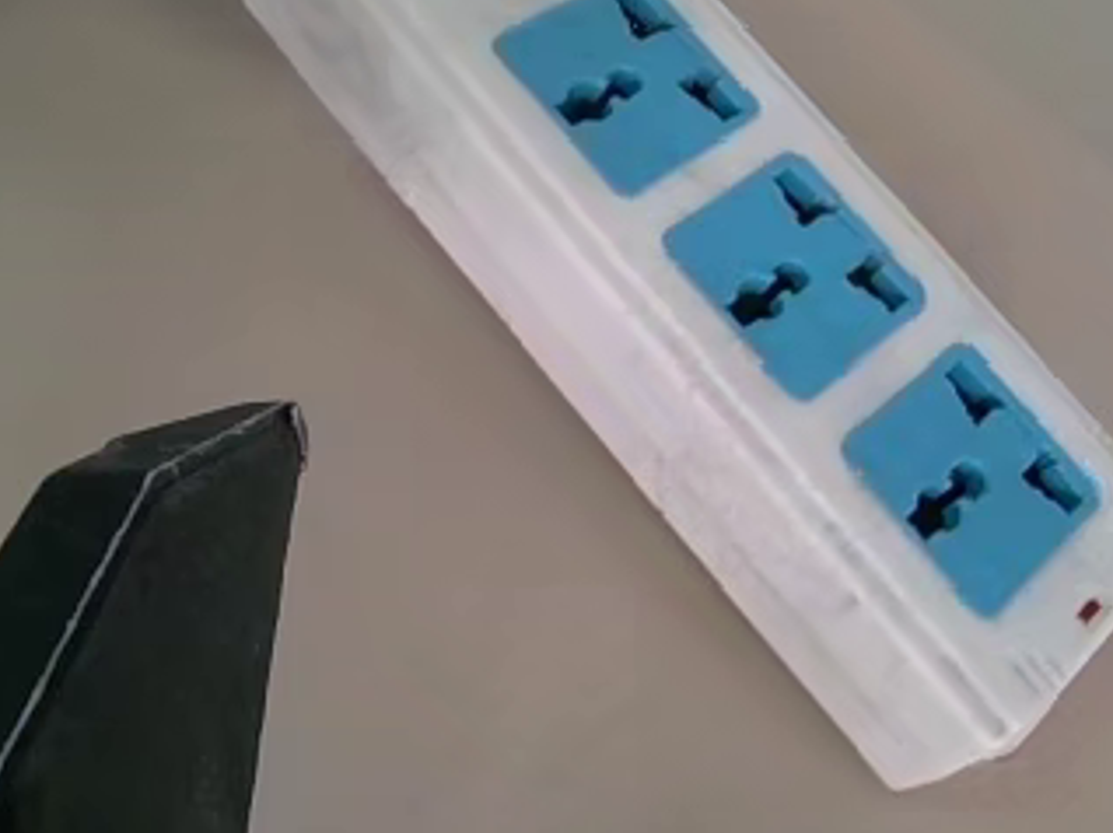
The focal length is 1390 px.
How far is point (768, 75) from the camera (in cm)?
26.5
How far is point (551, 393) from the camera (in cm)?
25.8
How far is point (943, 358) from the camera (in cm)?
24.3
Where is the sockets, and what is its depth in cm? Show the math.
Pixel: (705, 257)
Endpoints: (729, 189), (867, 356)
Apparent size = sqrt((867 - 729)^2 + (356 - 189)^2) = 217 px
True size: about 3.8 cm
Depth = focal length * true size / apparent size = 1390 * 3.8 / 217 = 24.3 cm
